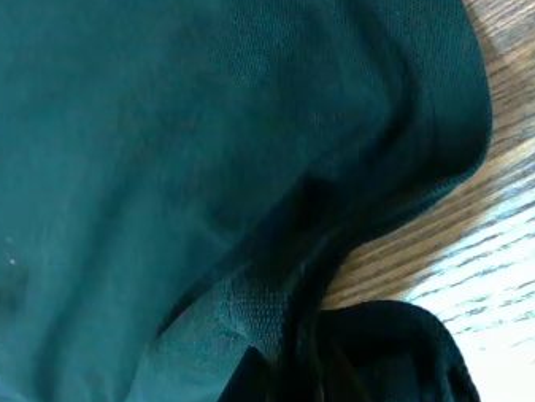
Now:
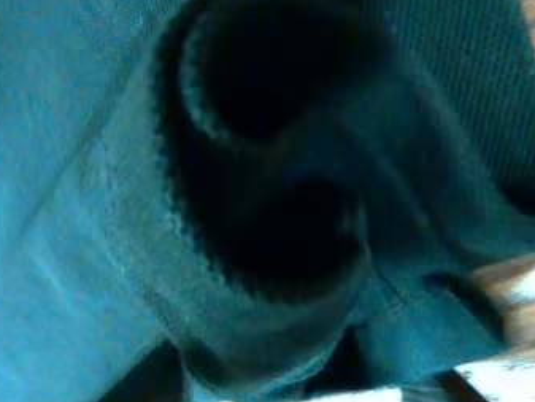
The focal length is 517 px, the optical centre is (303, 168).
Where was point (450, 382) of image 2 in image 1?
on the gripper
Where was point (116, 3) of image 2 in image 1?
[276, 101]
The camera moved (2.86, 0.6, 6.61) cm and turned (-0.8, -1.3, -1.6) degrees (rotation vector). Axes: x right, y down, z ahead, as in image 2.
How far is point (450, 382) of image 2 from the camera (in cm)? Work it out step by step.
Match in image 1: it moves with the camera, so can't triangulate
Estimated depth ≈ 7.2 cm
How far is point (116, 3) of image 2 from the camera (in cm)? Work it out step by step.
Match in image 1: (276, 101)
Lens distortion: small
Without the rotation = (276, 101) rotated by (0.8, 1.3, 1.6) degrees = (290, 93)
Parallax in x = 290 - 116 = 174 px
Pixels from centre = 290 - 303 = -13 px
Depth = (focal length × move right - pixels from centre × move ahead) / parallax = (517 × 2.86 - (-13) × 6.61) / 174 = (1478.62 - (-85.93)) / 174 = 1564.55 / 174 = 9.0 cm
